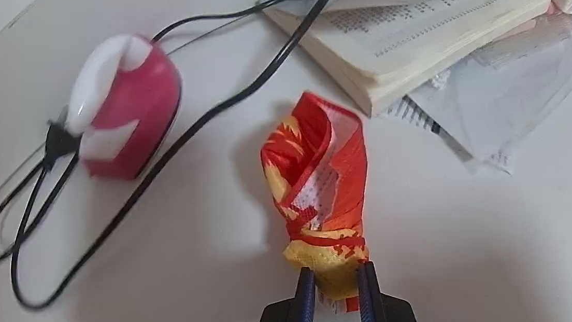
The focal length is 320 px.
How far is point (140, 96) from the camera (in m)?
0.155
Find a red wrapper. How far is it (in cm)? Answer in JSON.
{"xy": [320, 178], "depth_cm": 12.1}
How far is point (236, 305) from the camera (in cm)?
13.8
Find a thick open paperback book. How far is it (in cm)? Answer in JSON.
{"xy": [439, 28], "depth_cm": 16.5}
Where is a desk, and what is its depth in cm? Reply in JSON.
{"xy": [543, 261], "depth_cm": 14.6}
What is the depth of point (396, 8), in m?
0.175
